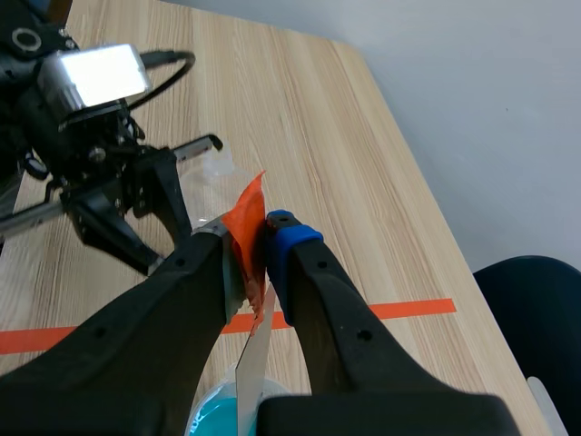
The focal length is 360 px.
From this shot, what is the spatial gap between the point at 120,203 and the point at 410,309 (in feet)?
1.24

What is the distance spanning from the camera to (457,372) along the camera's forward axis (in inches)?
17.07

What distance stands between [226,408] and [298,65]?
62.9cm

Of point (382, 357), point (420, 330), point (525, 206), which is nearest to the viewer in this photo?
point (382, 357)

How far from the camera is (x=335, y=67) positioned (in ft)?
2.50

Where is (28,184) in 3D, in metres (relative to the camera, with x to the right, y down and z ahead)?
(-0.303, -0.035, 0.398)

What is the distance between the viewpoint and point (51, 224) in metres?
0.38

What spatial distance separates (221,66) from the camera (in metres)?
0.64

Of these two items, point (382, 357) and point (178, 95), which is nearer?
point (382, 357)

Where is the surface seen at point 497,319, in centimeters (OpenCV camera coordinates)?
(31.7, 16.3, 55.5)

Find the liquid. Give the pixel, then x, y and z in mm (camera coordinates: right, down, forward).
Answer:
[211, 413], at (-75, 175, 311)

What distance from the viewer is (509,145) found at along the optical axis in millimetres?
838

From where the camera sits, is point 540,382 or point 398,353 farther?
point 540,382

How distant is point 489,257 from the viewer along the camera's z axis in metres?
1.07

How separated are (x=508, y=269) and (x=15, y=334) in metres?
0.64

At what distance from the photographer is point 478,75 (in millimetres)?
774

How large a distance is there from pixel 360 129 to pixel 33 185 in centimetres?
51.2

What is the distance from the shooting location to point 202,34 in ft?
2.23
